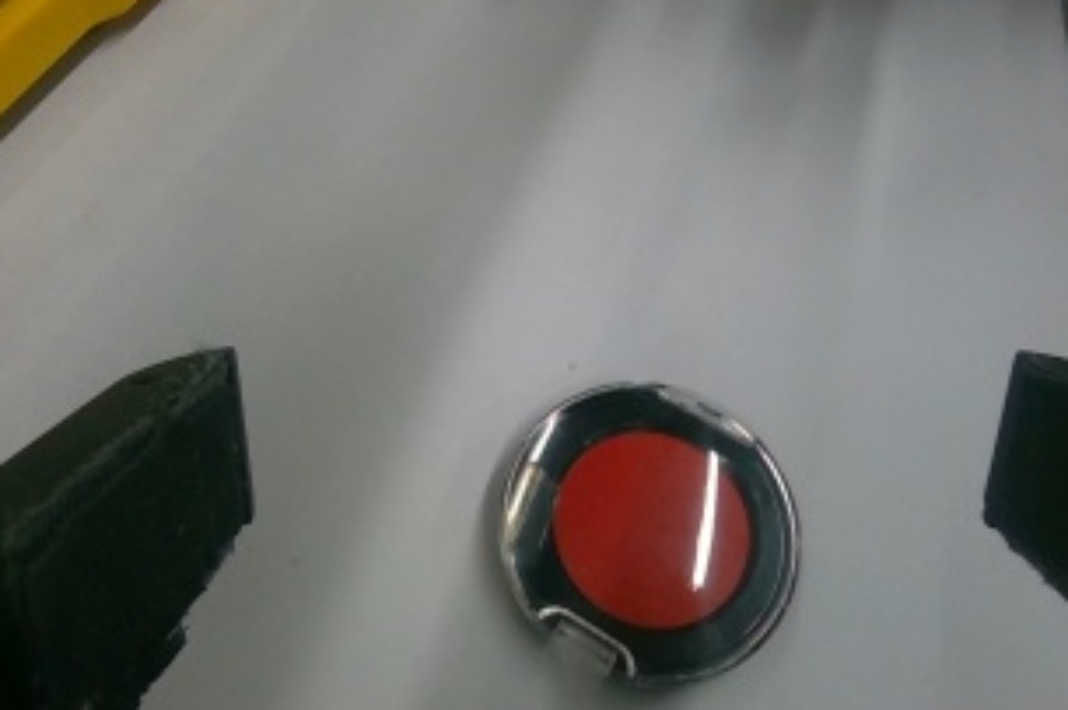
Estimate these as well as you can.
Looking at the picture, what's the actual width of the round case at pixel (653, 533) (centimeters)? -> Around 6 cm across.
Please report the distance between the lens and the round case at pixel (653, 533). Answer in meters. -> 0.15 m, roughly.
